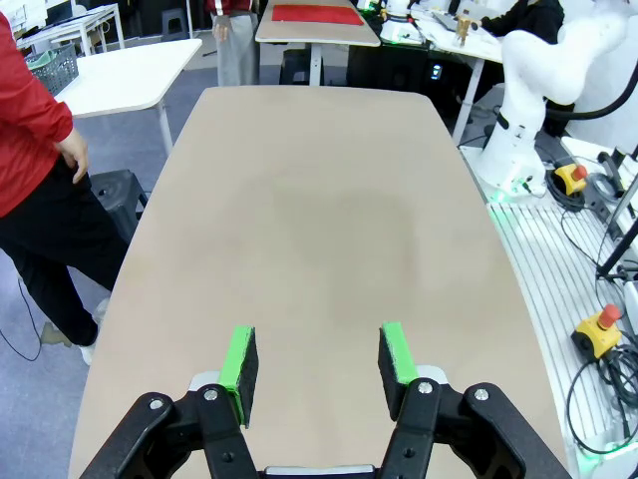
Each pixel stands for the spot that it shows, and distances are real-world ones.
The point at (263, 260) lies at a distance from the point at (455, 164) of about 44.4 cm.
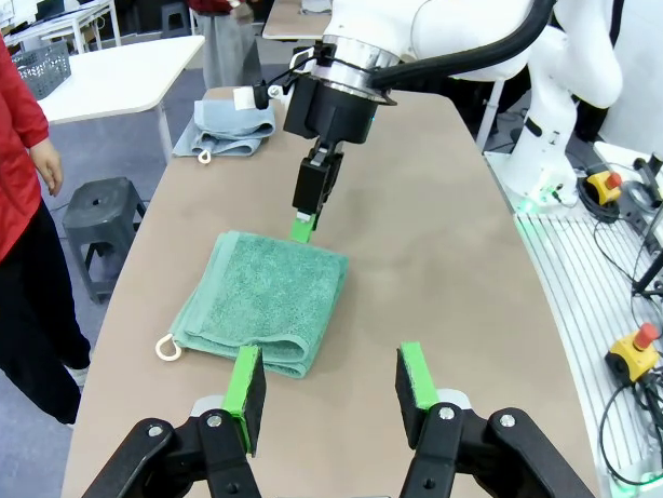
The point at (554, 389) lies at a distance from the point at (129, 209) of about 142.2 cm.
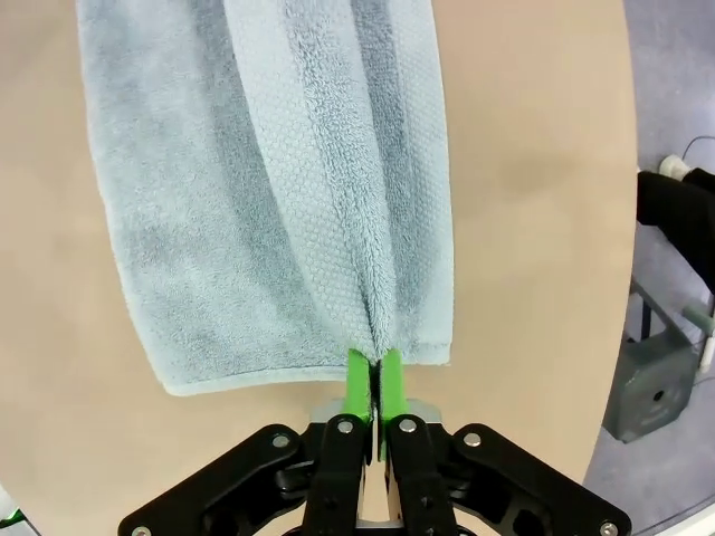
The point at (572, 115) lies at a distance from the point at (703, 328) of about 150.4 cm.
